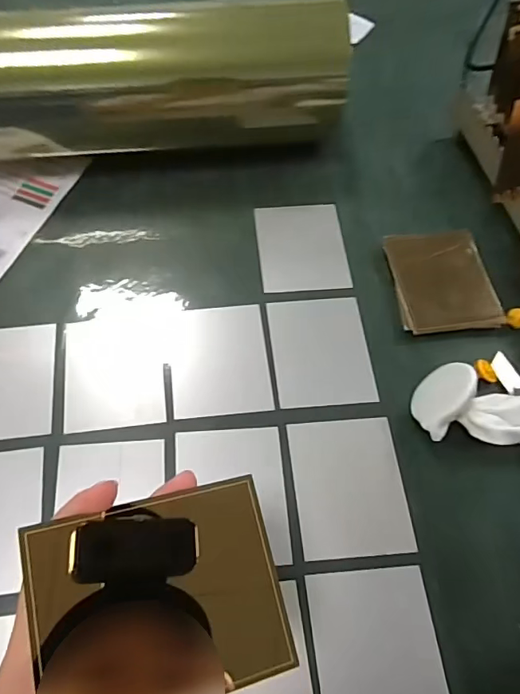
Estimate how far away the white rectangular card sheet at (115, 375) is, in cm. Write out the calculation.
Opposite edges: (115, 319), (115, 428)
Physical size ≈ 9.2 cm
Size in pixels = 428 − 319 = 109 px
Focal length ≈ 470 px
Distance from the camera = focal length × physical size / size in pixels = 470 × 9.2 / 109 = 39.7 cm
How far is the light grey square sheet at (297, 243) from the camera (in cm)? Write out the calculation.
Opposite edges: (258, 249), (345, 249)
Physical size ≈ 8.2 cm
Size in pixels = 345 − 258 = 87 px
Distance from the camera = focal length × physical size / size in pixels = 470 × 8.2 / 87 = 44.3 cm
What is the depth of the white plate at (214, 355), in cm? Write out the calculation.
Opposite edges: (211, 308), (224, 415)
Physical size ≈ 9.0 cm
Size in pixels = √((224 − 211)² + (415 − 308)²) = 108 px
Distance from the camera = focal length × physical size / size in pixels = 470 × 9.0 / 108 = 39.2 cm
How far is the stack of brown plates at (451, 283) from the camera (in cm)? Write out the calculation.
Opposite edges: (383, 239), (502, 325)
Physical size ≈ 13.1 cm
Size in pixels = √((502 − 383)² + (325 − 239)²) = 147 px
Distance from the camera = focal length × physical size / size in pixels = 470 × 13.1 / 147 = 41.9 cm
